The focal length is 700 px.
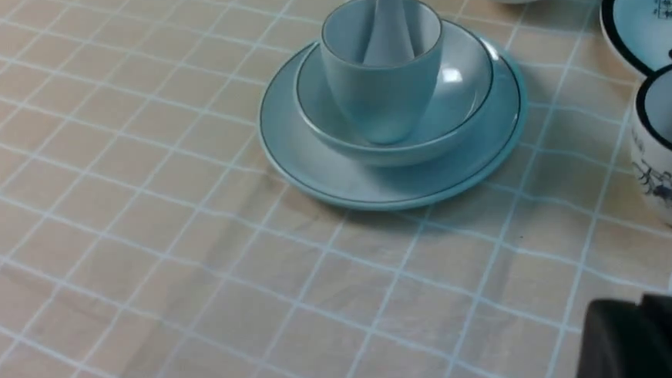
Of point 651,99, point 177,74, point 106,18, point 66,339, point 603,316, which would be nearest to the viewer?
point 603,316

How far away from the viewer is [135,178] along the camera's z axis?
48.9 cm

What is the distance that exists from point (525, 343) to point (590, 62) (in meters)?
0.227

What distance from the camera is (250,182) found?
1.543 feet

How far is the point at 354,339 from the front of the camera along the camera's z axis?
0.387 m

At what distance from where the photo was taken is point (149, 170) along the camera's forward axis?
0.492 m

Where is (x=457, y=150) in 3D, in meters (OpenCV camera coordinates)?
(0.077, -0.025, 0.439)

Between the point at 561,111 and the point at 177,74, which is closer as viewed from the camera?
the point at 561,111

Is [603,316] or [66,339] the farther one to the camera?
[66,339]

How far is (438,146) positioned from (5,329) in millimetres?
276

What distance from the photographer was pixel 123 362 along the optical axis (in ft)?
1.313

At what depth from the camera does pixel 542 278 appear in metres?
0.391

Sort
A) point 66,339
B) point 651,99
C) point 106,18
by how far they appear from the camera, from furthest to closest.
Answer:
1. point 106,18
2. point 66,339
3. point 651,99

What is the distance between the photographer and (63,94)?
0.558 metres

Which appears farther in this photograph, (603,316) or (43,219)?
(43,219)

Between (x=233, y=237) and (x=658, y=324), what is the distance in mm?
360

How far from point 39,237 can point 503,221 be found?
11.69 inches

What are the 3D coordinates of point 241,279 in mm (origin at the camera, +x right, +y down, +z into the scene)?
(-56, 54, 423)

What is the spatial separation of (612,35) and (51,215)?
0.400 m

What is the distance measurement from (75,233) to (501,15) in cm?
34.8

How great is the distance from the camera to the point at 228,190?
1.539 ft

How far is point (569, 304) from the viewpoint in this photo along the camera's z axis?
0.379m

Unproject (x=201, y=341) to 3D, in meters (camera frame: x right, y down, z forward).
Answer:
(-0.075, 0.085, 0.401)
